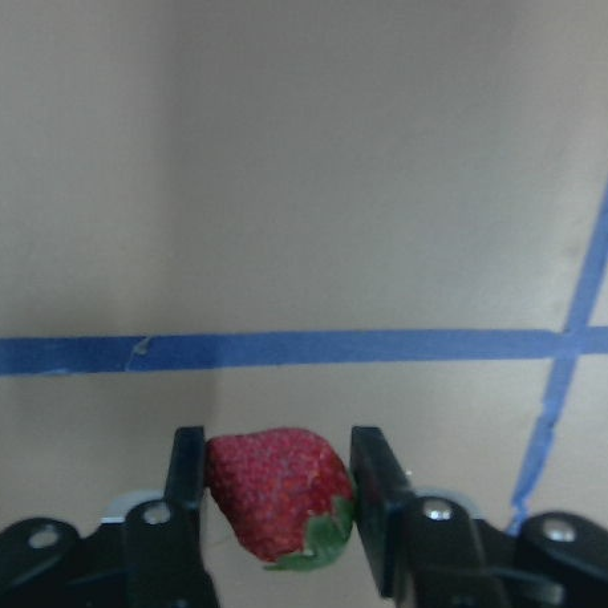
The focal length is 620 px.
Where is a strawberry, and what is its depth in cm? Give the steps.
Position in the image: (279, 483)
Edges: (279, 429), (279, 568)
Apparent size = 568 − 429 = 139 px
Actual size ≈ 3.3 cm
Distance = focal length × actual size / apparent size = 620 × 3.3 / 139 = 14.7 cm
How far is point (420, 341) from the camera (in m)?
0.187
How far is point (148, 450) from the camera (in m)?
0.175
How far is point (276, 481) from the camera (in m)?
0.145
